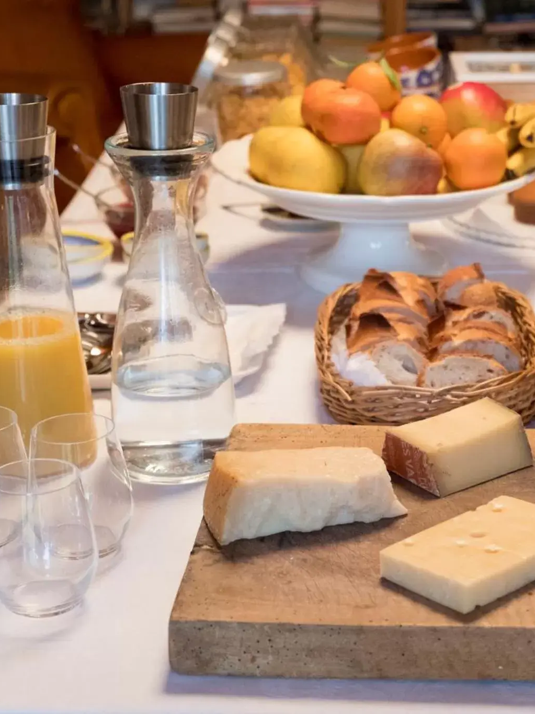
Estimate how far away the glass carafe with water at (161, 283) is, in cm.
98.2
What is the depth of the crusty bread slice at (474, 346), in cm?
113.7
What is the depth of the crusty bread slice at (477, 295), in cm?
125.5
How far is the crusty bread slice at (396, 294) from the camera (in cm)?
124.2
